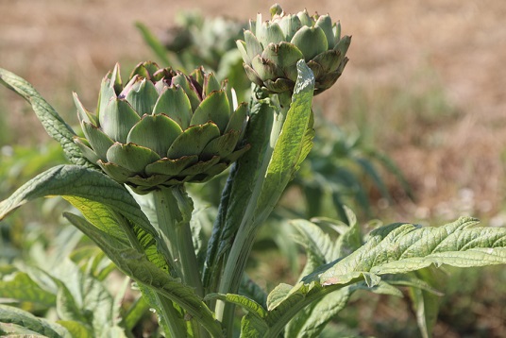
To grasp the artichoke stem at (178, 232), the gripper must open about 1.7cm.
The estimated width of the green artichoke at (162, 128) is 9.2cm.
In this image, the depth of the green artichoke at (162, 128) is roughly 61.9cm.
